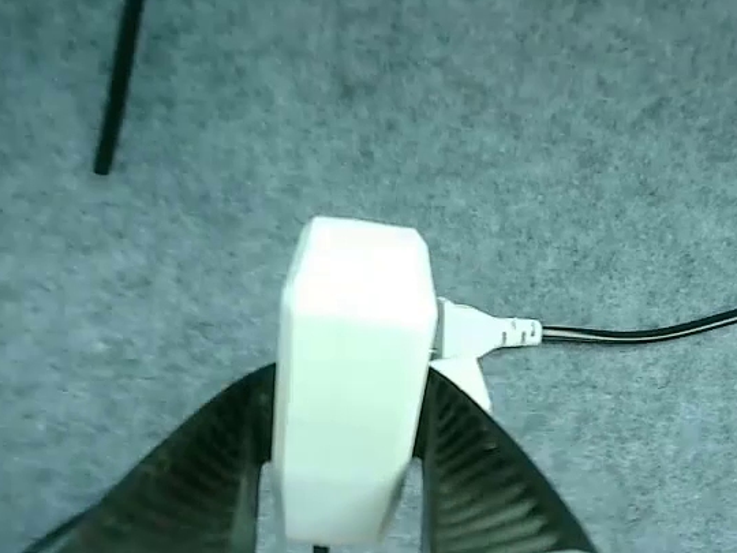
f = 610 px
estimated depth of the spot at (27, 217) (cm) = 19.4
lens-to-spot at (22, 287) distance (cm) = 19.9
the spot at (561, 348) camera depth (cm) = 22.7
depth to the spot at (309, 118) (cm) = 19.6
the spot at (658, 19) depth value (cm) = 20.3
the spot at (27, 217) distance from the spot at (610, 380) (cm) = 20.9
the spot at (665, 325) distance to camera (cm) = 22.8
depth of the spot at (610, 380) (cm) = 23.1
